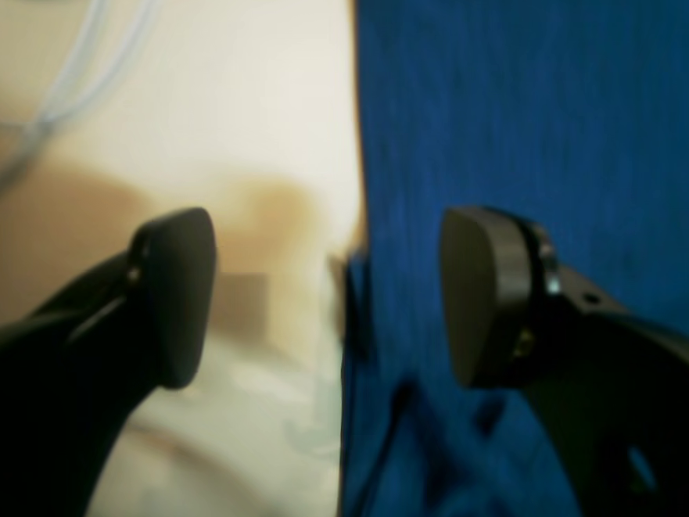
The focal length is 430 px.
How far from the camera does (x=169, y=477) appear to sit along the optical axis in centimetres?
21.8

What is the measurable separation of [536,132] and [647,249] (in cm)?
6.1

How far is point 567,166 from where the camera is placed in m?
0.165

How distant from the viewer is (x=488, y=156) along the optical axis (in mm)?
170

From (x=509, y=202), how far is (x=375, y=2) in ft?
0.314

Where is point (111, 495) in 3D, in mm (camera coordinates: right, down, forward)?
(-126, 128, 225)

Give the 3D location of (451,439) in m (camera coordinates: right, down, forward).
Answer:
(0.047, 0.080, 0.188)

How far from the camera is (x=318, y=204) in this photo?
0.607ft

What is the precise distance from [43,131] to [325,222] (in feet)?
0.505

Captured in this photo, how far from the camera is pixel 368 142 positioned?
0.583 feet

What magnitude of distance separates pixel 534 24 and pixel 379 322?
0.432 feet

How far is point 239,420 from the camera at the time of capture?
0.207 metres

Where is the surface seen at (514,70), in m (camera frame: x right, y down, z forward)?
(0.065, -0.072, 0.164)

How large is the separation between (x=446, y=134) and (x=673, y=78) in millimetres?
80

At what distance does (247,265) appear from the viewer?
0.195 m

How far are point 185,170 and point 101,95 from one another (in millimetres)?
57

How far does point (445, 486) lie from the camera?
0.192m

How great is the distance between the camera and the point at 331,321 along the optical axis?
192mm
